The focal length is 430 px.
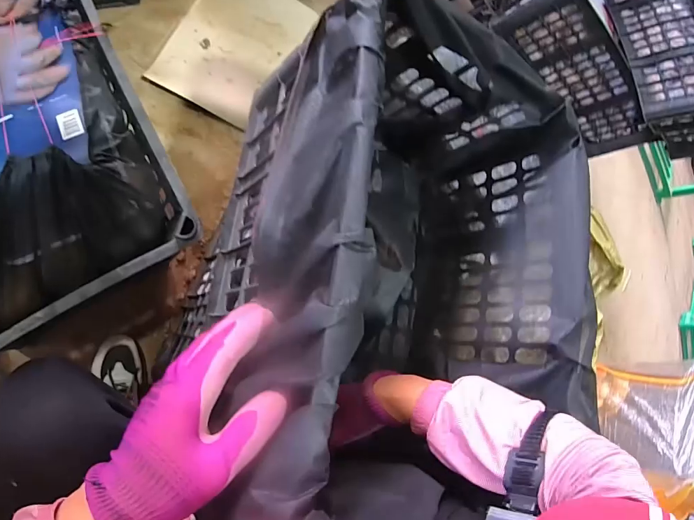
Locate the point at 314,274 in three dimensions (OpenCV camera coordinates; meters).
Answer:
(-0.021, 0.009, 0.274)

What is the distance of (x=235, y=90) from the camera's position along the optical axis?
0.83 meters

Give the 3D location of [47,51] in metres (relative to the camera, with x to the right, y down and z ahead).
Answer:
(-0.332, -0.263, 0.373)

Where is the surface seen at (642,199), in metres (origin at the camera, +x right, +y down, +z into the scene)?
(1.743, -0.400, 2.058)

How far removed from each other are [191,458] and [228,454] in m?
0.02

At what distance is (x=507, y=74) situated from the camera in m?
0.43

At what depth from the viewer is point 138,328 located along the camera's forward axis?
2.284ft

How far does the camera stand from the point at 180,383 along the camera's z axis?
23.6 centimetres

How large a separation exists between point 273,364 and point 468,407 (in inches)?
7.32

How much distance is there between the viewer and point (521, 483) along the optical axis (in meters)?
0.29

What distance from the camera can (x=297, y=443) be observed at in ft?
0.74

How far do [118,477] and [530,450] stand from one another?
30.3 centimetres

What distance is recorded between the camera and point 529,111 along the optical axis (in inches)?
19.57

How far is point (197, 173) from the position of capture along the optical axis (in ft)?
2.54

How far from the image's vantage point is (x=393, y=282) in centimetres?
51.7

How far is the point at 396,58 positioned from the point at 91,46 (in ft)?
1.29
